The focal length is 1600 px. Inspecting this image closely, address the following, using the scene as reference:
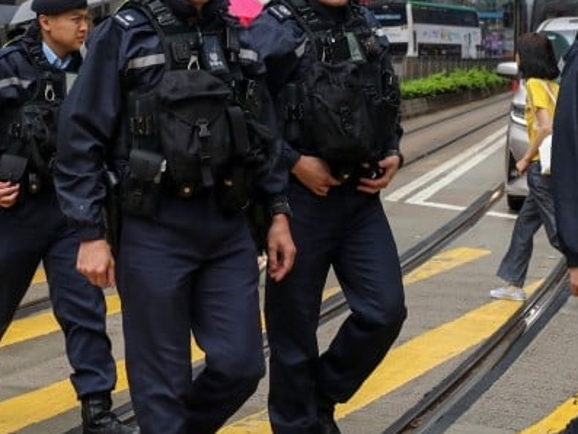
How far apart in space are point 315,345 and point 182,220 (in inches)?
38.6

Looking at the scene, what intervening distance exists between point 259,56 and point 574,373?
336 cm

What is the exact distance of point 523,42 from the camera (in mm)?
10651

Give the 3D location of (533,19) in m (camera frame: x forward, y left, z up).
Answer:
(25.12, -3.85, 3.11)

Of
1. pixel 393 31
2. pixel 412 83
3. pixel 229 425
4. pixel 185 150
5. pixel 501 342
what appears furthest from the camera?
pixel 393 31

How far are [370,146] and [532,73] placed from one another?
5.23 meters

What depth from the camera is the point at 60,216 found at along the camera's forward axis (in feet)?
21.1

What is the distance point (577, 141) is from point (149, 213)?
1.28m

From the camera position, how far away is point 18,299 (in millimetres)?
6572

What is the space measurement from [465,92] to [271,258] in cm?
3315

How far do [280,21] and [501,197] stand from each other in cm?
1134

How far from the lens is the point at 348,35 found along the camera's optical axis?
538 cm

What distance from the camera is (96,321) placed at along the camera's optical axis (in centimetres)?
630

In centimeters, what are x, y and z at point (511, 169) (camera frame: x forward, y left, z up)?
(1574, -219, 47)

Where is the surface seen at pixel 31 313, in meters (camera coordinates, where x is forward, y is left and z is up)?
(9.72, 1.56, -0.58)

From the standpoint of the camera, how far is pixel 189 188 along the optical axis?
4614 mm

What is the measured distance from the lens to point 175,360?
4713mm

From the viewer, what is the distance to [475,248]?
12.7 m

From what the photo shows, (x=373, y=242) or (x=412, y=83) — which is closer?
(x=373, y=242)

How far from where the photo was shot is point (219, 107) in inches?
183

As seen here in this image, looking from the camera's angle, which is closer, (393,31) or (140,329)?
(140,329)

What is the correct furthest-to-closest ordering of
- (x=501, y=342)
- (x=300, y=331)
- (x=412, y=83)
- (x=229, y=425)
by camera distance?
1. (x=412, y=83)
2. (x=501, y=342)
3. (x=229, y=425)
4. (x=300, y=331)

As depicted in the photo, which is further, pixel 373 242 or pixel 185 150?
pixel 373 242
